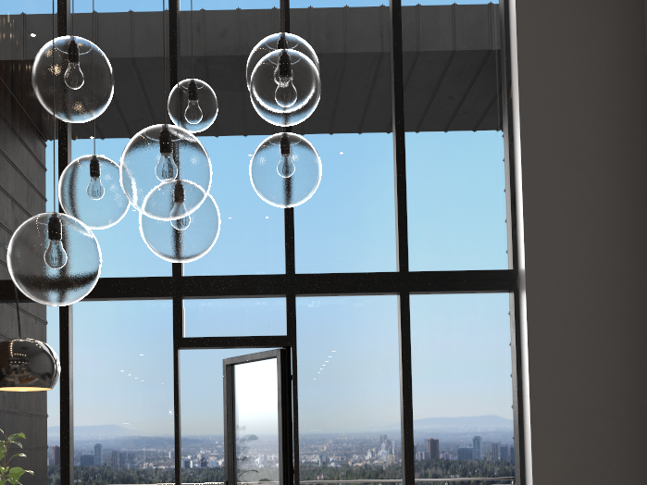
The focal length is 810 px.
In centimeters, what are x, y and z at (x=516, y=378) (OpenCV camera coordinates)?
(145, 101, 612)

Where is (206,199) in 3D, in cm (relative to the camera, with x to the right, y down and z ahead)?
(-34, -12, 238)

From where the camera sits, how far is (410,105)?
6.67m

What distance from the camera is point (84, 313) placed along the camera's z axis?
6.11 m

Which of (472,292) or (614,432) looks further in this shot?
(472,292)

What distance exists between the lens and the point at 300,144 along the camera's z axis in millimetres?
2685

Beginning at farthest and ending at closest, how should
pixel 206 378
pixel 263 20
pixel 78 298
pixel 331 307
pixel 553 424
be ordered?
pixel 206 378, pixel 263 20, pixel 331 307, pixel 553 424, pixel 78 298

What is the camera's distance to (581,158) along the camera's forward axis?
20.9 feet

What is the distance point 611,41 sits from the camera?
6.60 metres

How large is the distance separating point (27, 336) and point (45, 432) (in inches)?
29.6

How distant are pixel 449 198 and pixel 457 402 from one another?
5.15ft

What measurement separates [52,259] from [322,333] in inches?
170

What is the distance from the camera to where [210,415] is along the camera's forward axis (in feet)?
75.3

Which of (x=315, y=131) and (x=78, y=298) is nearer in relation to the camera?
(x=78, y=298)

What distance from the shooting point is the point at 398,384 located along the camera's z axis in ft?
20.1

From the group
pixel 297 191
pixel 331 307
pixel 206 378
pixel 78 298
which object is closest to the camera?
pixel 78 298

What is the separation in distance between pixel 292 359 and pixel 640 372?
8.32 feet

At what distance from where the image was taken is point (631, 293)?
6141mm

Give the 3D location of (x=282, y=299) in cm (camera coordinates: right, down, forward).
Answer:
(-31, 43, 624)

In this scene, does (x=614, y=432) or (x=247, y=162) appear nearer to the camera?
(x=614, y=432)

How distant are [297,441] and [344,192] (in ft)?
6.44

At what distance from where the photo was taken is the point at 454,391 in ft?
20.2

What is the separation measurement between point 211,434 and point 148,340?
57.3 ft
